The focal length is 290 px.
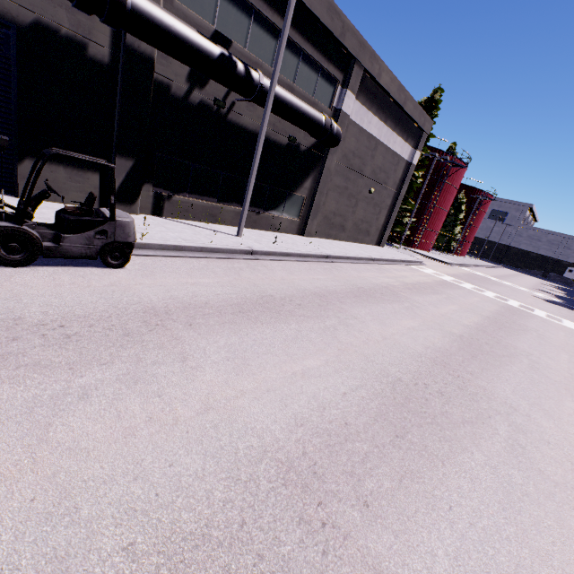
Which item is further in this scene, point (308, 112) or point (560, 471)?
point (308, 112)

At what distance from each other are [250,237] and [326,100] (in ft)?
29.8

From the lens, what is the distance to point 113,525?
2197 mm

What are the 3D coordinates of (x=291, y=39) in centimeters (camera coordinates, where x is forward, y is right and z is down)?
(1287, 18, -1108)

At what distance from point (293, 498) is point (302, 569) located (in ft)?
1.78

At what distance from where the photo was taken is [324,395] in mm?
4363

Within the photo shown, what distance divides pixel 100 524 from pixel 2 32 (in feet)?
38.7

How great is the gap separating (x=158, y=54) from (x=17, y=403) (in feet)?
37.8

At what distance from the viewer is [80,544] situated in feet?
6.70

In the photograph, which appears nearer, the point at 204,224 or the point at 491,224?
the point at 204,224

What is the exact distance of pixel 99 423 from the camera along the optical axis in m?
2.94

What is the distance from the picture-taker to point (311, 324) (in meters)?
6.72

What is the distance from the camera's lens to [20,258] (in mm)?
5387

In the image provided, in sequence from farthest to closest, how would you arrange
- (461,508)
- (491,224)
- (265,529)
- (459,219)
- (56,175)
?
(491,224) → (459,219) → (56,175) → (461,508) → (265,529)

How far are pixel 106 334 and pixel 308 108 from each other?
13216mm

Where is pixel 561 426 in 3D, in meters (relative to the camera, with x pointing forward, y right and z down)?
(5.48, 5.25, 2.67)

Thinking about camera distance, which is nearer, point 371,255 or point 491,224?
point 371,255

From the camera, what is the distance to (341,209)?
20.5m

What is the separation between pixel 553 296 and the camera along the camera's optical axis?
3158 cm

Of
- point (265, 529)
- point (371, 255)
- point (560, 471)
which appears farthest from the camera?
point (371, 255)

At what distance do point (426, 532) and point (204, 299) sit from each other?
207 inches

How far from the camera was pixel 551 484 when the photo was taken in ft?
12.9

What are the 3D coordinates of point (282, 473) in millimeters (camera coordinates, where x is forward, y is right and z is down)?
(2977, -51, 1939)
